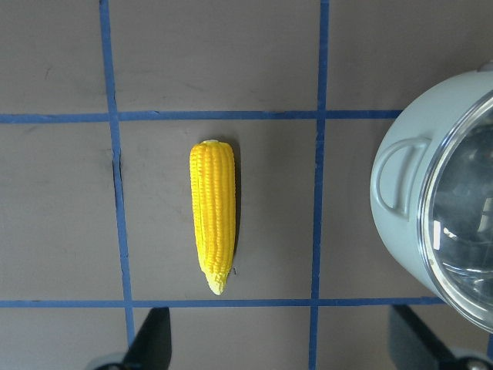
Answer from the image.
> gripper has to go left to reach the lid? True or false?
False.
> fingertips to the lid, forward component along the approach axis only?
About 8.7 inches.
